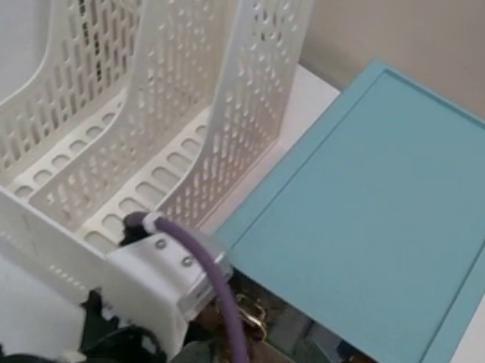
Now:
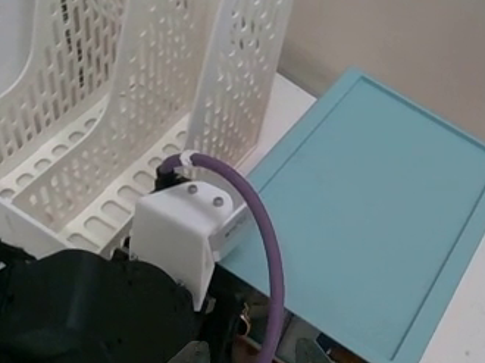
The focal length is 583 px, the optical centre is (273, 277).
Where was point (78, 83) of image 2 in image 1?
[96, 76]
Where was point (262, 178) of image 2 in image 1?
[284, 177]
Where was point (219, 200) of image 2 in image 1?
moved
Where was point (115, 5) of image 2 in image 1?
out of view
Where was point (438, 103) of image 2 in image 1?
[465, 95]
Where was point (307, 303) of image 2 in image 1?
[328, 309]
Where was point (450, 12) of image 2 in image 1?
[480, 1]
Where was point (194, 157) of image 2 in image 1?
moved
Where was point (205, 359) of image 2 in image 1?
on the gripper
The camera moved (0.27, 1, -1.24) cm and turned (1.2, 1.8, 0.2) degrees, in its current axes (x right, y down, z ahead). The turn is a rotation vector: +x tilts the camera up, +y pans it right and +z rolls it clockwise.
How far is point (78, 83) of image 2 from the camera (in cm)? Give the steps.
Same point in image 1: (96, 76)
Lens distortion: small
Corrected for the turn = (96, 76) rotated by (-1.2, -1.8, -0.2) degrees = (76, 88)
Parallax in y = 88 - 83 = 5 px, too small to triangulate
Estimated depth ≈ 56.7 cm
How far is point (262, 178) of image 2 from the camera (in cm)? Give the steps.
Same point in image 1: (284, 177)
Lens distortion: small
Corrected for the turn = (284, 177) rotated by (-1.2, -1.8, -0.2) degrees = (265, 190)
Parallax in y = 190 - 178 = 12 px
Pixels from centre = 190 - 277 = -87 px
Depth = (focal length · move down - pixels from centre · move ahead) / parallax = (583 · 1 - (-87) · (-1.24)) / 12 = (583 - 107.88) / 12 = 475.12 / 12 = 39.6 cm
